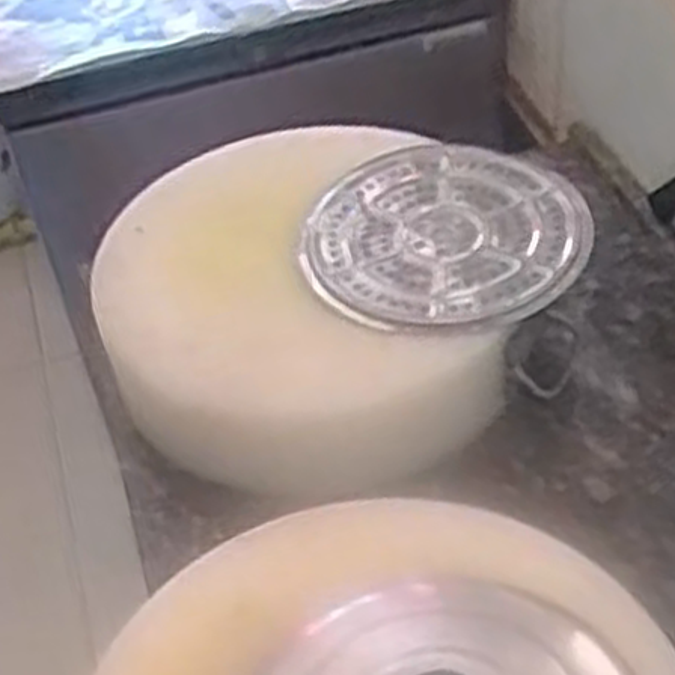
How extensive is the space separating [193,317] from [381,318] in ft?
0.56

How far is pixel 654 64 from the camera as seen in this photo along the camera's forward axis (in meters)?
1.23

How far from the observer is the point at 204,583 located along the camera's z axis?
0.77m

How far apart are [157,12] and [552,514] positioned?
0.74 metres

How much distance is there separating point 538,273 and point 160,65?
0.56 meters

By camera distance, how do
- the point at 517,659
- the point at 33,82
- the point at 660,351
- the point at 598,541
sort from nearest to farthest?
the point at 517,659
the point at 598,541
the point at 660,351
the point at 33,82

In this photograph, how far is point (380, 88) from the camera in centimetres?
143.9

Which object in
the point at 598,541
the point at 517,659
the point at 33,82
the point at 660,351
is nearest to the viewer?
the point at 517,659

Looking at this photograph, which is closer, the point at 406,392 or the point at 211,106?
the point at 406,392

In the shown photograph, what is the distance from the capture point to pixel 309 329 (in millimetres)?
992

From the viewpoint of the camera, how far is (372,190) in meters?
1.06

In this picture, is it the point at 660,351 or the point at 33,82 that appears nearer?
the point at 660,351

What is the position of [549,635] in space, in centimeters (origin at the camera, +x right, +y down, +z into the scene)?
(12.4, 17.5, 67.6)

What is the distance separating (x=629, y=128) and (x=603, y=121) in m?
0.04

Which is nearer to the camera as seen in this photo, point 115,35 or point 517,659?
point 517,659

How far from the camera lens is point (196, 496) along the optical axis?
0.96 meters

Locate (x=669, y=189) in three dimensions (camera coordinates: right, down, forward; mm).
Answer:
(306, -135, 1097)

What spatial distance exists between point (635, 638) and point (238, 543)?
0.27 metres

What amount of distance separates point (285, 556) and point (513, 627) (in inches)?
6.47

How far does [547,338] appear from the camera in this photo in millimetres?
1013

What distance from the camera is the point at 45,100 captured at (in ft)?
4.24

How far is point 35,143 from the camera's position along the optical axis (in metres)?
1.32

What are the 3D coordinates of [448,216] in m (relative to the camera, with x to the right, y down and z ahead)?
(0.096, -0.104, 1.034)
